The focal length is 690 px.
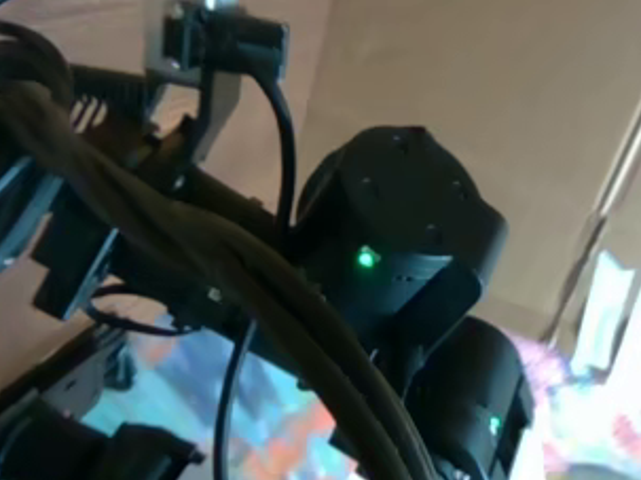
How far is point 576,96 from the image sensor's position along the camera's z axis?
836 mm

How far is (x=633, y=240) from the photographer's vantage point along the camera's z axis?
34.50 inches

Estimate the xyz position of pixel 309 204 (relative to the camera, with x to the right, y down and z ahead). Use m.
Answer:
(-0.003, -0.013, 0.257)

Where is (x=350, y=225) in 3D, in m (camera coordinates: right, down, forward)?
(0.011, -0.005, 0.233)

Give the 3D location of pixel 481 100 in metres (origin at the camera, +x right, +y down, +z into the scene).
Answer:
(0.210, -0.182, 0.885)

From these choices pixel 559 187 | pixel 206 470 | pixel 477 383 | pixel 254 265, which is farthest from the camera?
pixel 559 187

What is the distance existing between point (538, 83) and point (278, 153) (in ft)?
1.148

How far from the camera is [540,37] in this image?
2.716ft

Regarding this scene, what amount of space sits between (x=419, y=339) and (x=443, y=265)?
0.043 meters

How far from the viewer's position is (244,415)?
1.278 m

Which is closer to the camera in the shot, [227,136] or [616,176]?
[227,136]

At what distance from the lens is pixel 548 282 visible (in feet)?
3.101

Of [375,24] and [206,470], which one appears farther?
[375,24]

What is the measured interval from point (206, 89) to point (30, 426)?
0.399 metres

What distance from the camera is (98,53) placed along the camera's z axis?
535 millimetres

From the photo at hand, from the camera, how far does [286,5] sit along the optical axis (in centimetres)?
78.8

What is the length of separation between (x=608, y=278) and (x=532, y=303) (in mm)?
117

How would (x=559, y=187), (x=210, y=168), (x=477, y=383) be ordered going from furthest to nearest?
(x=559, y=187) > (x=210, y=168) > (x=477, y=383)

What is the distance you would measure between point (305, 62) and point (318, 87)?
0.192 ft

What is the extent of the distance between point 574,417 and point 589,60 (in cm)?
54.6

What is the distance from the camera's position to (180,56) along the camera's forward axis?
0.258 metres

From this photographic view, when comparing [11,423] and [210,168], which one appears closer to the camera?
[11,423]

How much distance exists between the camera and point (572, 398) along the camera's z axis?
100.9 centimetres
